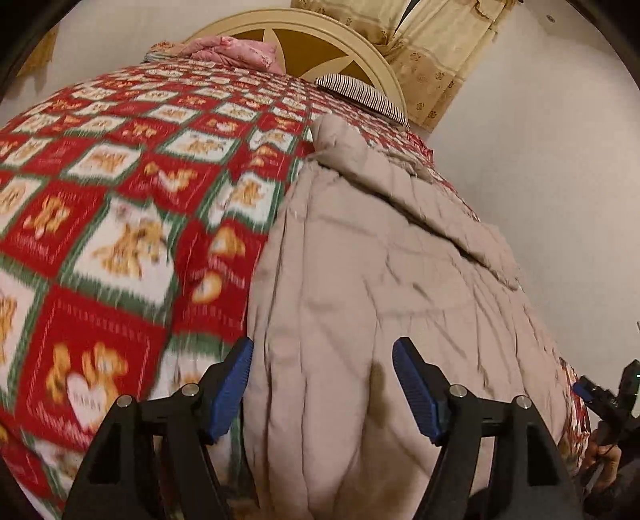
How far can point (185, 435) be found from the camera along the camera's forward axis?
50 mm

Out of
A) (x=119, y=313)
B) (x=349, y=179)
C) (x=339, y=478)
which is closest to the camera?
(x=339, y=478)

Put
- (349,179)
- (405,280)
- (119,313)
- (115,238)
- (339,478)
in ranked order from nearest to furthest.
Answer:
(339,478)
(119,313)
(115,238)
(405,280)
(349,179)

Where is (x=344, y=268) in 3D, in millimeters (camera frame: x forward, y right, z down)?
(189, 18, -3)

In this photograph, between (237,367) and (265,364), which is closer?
(237,367)

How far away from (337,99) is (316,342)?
1.447 meters

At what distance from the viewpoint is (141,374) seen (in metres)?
0.102

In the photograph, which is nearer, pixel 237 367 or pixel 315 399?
pixel 237 367

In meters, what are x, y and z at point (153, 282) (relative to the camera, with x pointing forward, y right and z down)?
(0.140, -0.117, 0.007)

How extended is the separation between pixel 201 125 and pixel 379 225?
1.057 ft

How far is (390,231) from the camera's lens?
0.858ft

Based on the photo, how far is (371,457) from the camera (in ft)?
0.330

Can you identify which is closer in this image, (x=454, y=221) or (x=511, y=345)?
(x=511, y=345)

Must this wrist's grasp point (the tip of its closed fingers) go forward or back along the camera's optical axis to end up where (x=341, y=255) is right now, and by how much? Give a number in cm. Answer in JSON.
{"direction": "forward", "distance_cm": 6.9}

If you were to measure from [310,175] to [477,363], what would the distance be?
27.2cm

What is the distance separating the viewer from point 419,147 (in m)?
1.533

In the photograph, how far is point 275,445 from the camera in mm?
93

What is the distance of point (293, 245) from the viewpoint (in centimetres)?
18.5

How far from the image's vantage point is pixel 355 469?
0.309 feet

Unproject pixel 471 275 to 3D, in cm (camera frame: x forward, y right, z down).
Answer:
(30.4, 21.7, 0.4)

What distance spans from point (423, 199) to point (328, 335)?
26.5cm

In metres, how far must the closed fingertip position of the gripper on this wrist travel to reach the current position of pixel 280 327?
0.024

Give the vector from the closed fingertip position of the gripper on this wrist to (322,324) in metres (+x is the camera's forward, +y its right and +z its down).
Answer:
(0.016, 0.001, -0.003)

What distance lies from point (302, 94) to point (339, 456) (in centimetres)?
117.6

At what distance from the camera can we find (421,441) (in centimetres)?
11.1

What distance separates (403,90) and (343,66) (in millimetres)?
493

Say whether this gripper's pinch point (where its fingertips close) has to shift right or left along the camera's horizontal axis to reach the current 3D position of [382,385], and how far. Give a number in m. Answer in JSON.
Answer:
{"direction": "right", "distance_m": 0.037}
